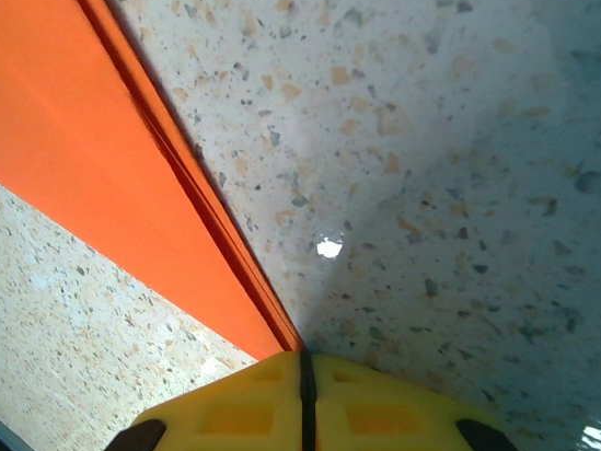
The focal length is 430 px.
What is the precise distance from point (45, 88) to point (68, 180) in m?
0.025

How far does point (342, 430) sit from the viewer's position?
61mm

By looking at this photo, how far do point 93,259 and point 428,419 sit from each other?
0.108 meters

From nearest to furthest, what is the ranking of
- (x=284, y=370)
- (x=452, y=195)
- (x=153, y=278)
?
(x=452, y=195) → (x=284, y=370) → (x=153, y=278)

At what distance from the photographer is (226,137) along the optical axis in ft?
0.261

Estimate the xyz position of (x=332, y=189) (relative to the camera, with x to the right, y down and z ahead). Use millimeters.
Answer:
(5, -6, 71)

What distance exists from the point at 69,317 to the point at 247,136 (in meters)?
0.128

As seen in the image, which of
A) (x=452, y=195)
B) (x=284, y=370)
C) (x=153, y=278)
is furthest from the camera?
(x=153, y=278)

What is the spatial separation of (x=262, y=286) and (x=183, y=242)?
0.076ft

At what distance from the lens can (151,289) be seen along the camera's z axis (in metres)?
0.119

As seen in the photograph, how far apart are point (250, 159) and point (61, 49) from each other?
0.056m

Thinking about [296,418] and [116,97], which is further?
[116,97]

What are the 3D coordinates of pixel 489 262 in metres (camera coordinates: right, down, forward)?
(0.027, 0.005, 0.061)

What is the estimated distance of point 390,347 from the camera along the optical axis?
3.08 inches

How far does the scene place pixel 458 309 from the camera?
0.067m

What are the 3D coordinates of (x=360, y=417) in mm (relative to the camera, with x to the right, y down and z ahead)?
(10, 32, 71)

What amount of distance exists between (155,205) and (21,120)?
5.5cm

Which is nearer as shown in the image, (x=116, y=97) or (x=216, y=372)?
(x=116, y=97)

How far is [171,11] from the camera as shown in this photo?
0.074 m

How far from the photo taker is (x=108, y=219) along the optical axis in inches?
4.56

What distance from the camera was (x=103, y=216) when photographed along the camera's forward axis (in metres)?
0.117

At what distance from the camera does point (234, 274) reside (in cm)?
9.4
